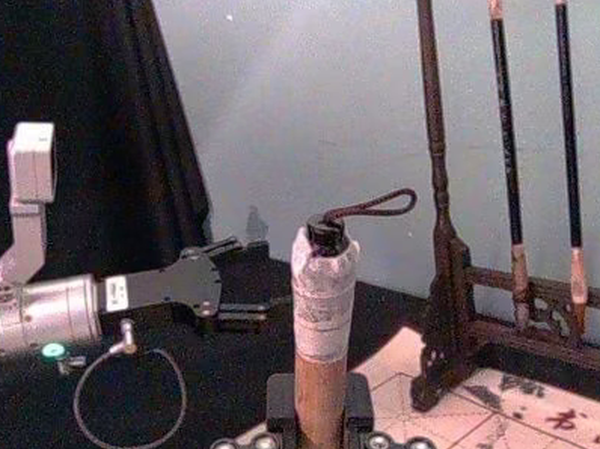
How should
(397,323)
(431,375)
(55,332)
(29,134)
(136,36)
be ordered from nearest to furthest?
(29,134)
(55,332)
(431,375)
(397,323)
(136,36)

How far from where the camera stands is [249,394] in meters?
0.563

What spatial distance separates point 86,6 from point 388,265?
2.219 feet

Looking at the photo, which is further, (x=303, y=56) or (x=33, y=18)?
(x=33, y=18)

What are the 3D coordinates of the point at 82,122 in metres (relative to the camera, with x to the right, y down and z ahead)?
(-0.370, -0.173, 0.996)

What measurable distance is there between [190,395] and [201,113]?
21.97 inches

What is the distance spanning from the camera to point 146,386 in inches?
23.90

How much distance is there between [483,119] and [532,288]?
0.205m

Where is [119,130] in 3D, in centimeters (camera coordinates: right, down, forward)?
(-31.7, -16.6, 103.4)

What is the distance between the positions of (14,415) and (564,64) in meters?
0.587

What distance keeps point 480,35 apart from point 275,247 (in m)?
0.493

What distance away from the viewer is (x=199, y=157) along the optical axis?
105.5cm

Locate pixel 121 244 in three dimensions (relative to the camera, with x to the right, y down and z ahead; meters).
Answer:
(-0.317, 0.036, 1.051)

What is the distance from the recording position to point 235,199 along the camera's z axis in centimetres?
100.0

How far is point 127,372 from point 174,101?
54.9 centimetres

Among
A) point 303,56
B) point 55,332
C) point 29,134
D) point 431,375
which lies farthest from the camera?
point 303,56

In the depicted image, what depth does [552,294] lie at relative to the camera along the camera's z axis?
419 mm

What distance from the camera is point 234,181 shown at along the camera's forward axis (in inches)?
38.69

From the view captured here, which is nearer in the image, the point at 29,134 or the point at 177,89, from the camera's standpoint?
the point at 29,134

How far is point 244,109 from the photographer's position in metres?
0.897

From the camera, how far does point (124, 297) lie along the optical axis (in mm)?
463

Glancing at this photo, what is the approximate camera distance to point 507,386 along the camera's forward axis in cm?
49.7

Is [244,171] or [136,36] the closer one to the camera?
[244,171]
